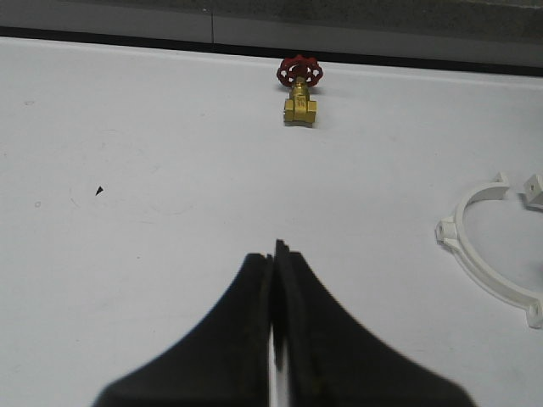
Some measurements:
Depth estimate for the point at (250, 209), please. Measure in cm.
The point at (250, 209) sits about 38.2 cm away.

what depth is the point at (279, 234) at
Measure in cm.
It's roughly 36.8 cm from the lens.

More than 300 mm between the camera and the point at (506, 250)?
Yes

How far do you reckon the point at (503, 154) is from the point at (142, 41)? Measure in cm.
The distance is about 44.5 cm.

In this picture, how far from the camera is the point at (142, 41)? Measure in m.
0.528 m from the camera.

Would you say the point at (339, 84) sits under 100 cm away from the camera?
Yes

